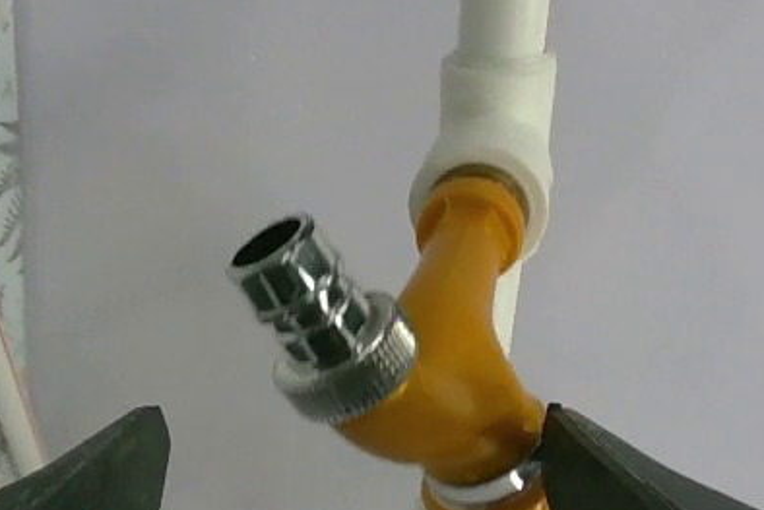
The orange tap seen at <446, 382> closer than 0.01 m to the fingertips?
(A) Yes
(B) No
(B) No
